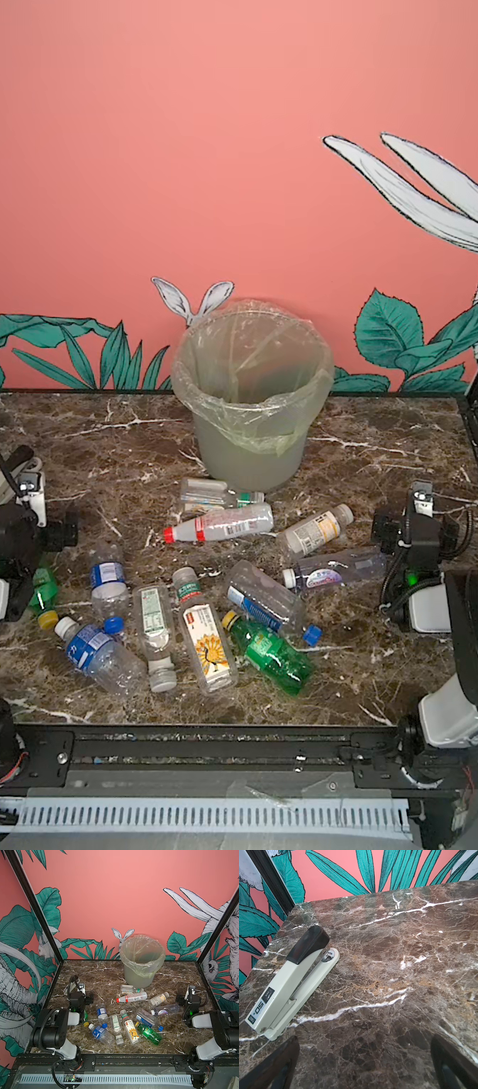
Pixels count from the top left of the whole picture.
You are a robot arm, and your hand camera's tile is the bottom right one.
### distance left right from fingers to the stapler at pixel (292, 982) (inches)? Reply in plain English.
Lining my fingers up with the stapler at pixel (292, 982) takes a sideways move of 3.6 in to the left.

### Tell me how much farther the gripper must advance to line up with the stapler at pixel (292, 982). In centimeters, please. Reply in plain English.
The approach depth from the fingertips to the stapler at pixel (292, 982) is about 8.7 cm.

